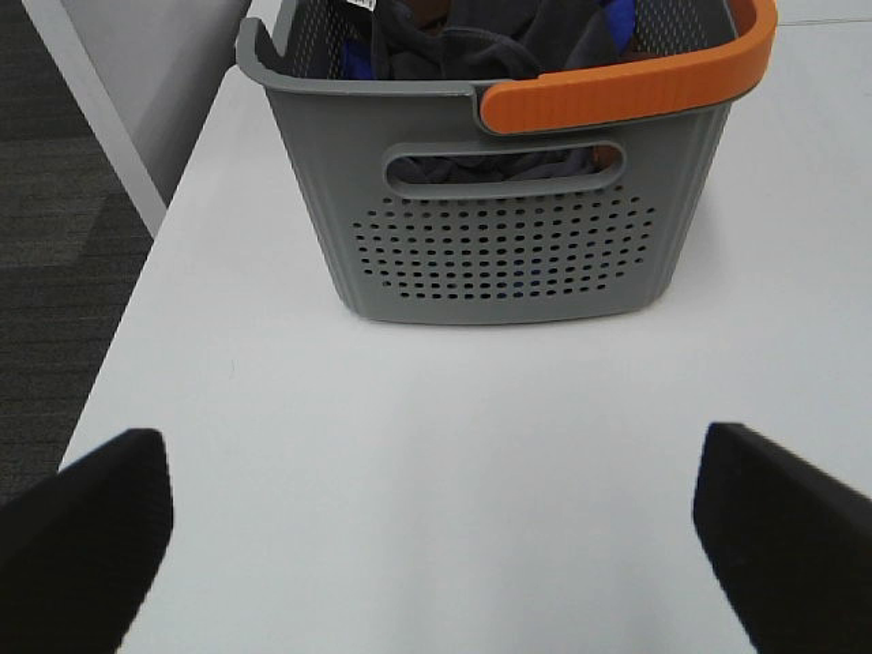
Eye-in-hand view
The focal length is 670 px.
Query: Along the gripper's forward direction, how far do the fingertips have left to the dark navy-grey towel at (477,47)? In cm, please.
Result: Looks like 39.7 cm.
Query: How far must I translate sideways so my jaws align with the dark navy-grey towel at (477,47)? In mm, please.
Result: About 36 mm to the right.
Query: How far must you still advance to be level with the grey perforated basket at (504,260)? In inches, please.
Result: Something like 10.8 in.
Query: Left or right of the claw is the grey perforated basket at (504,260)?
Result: Looks like right.
